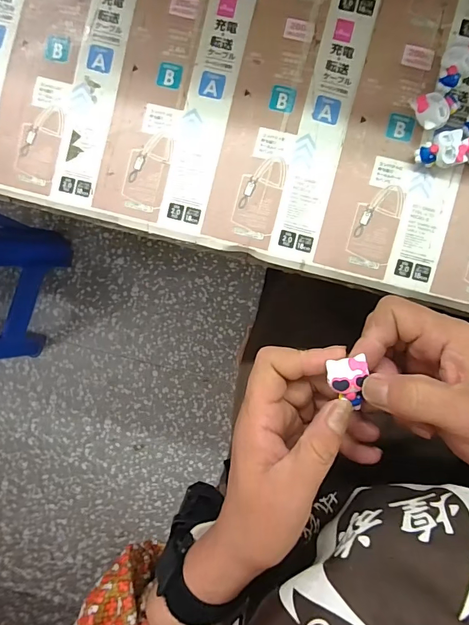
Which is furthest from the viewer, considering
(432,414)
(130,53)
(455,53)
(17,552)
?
(17,552)

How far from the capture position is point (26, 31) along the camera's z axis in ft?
1.101

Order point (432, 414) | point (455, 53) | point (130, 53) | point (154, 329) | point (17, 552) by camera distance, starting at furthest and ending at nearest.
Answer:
1. point (17, 552)
2. point (154, 329)
3. point (130, 53)
4. point (455, 53)
5. point (432, 414)

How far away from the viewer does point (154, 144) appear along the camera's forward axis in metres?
0.326

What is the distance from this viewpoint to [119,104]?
0.329 m

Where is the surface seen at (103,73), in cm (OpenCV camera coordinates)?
(-10.7, -19.9, 32.8)

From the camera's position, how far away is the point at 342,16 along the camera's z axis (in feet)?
0.970

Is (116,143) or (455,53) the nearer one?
(455,53)

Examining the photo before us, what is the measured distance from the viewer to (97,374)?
1138 mm

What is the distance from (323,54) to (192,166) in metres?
0.135

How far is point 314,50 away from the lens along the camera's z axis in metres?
0.299

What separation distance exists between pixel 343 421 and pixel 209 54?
0.300 meters

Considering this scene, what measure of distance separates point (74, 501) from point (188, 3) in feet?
4.095

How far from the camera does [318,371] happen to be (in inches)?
9.62

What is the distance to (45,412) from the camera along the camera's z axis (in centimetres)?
117.2

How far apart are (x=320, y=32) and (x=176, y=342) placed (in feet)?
2.887

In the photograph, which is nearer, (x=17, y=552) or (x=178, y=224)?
(x=178, y=224)

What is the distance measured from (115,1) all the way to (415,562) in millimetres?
446

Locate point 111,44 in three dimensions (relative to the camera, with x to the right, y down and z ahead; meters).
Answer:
(-0.100, -0.221, 0.324)

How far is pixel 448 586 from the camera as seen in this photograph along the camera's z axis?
0.190 m

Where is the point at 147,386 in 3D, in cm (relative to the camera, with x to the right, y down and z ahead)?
(-23.6, 20.3, 111.0)

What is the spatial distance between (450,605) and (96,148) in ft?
1.261
